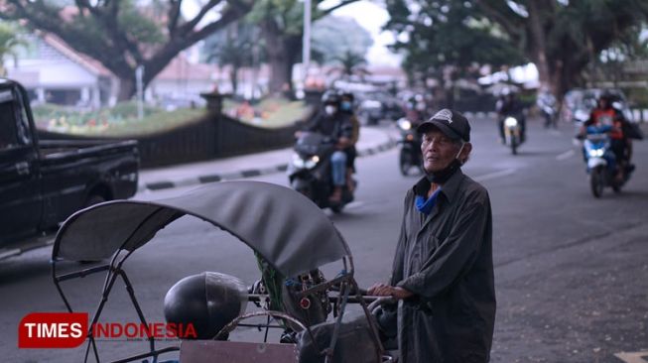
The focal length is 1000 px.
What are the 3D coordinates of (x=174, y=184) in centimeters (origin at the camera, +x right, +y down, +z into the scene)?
(-271, 6, 1812)

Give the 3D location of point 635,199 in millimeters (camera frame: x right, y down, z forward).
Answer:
(4691, 276, 15078)

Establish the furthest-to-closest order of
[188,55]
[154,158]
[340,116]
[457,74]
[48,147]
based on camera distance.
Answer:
[188,55], [457,74], [154,158], [340,116], [48,147]

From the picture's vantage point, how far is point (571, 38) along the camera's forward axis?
4750 cm

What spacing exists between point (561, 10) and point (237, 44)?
28704mm

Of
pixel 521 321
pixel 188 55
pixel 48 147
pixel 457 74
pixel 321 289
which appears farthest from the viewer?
pixel 188 55

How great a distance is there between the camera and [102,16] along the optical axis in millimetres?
41000

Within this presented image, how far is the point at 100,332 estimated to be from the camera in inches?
195

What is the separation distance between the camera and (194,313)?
12.6 feet

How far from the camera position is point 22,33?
4075cm

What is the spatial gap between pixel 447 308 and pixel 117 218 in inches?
52.7

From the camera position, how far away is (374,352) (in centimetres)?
379

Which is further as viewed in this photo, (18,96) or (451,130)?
(18,96)

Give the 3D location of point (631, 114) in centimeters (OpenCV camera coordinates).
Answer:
(1102, -240, 3588)

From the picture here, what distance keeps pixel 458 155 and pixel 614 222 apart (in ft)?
30.6

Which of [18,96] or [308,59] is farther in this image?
[308,59]

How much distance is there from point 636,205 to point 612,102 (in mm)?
2137

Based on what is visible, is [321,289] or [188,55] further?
[188,55]

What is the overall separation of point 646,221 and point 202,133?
1261cm

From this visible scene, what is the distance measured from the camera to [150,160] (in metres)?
21.1

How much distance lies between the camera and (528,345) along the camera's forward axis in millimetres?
6797

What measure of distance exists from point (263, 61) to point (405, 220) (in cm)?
5984

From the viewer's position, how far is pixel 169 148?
21.9 m
